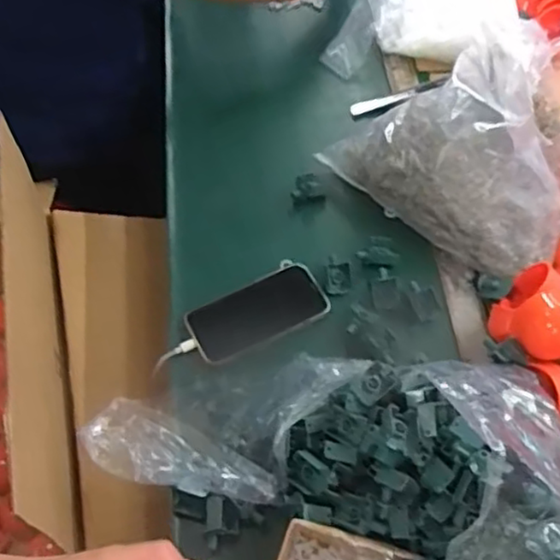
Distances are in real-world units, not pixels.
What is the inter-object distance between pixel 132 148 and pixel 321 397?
59.9 cm

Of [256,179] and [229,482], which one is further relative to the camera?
[256,179]

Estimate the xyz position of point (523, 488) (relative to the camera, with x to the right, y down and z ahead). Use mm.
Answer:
(177, 153, 486)

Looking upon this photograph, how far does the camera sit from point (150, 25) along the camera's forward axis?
2.978ft

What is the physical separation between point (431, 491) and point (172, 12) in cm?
72.3

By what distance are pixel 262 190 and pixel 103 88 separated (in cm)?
32.7

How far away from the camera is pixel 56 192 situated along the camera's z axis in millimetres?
1047

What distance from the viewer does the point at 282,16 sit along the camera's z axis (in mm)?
1005

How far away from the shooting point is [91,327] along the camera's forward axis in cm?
90.0

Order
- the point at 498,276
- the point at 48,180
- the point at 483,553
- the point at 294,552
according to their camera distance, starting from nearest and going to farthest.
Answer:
the point at 483,553, the point at 294,552, the point at 498,276, the point at 48,180

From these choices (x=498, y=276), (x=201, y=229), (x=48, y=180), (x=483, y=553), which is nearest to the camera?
(x=483, y=553)

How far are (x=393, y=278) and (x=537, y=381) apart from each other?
0.194 meters

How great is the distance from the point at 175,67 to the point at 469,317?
1.717 feet

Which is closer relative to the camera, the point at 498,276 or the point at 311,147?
the point at 498,276

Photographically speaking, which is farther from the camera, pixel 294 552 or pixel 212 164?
pixel 212 164

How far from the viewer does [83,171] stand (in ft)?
3.446

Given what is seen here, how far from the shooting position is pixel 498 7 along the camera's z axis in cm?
86.7

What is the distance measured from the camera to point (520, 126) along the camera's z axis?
0.701m

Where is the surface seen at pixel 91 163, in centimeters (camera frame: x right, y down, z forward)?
(-29.7, -18.1, 104.7)

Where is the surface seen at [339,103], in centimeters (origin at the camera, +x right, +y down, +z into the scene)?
(8.0, -23.8, 92.2)

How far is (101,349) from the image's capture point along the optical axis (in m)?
0.900

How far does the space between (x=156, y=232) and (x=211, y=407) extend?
37.8 centimetres

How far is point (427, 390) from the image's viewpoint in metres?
0.572
